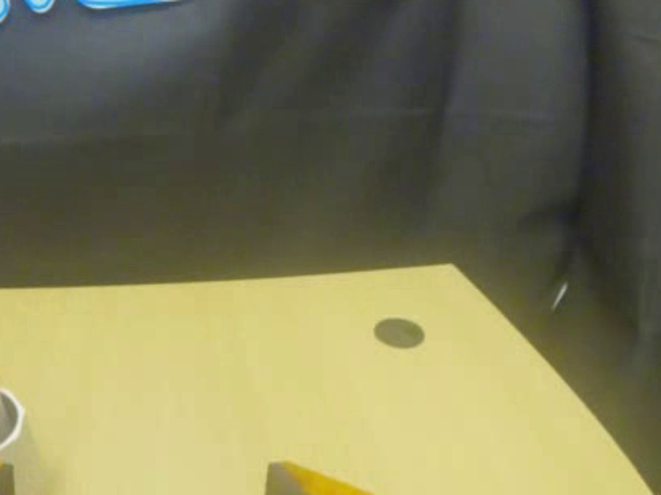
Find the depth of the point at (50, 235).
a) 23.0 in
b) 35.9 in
a
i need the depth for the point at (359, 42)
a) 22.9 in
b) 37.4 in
a
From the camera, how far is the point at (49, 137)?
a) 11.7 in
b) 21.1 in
b
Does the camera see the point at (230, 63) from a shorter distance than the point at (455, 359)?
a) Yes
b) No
b
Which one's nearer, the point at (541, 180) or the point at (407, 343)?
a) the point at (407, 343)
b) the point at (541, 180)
a
